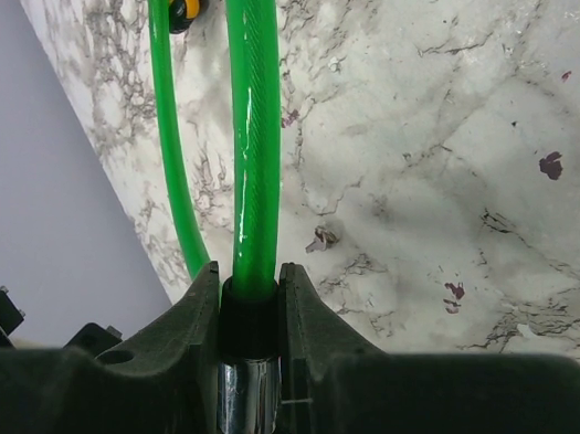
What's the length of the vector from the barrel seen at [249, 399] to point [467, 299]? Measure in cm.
About 11.9 centimetres
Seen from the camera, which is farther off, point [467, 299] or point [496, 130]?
Point [467, 299]
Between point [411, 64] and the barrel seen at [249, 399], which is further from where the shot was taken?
Point [411, 64]
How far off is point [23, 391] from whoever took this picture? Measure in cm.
About 3.4 centimetres
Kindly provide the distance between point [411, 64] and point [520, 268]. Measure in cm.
About 9.3 centimetres
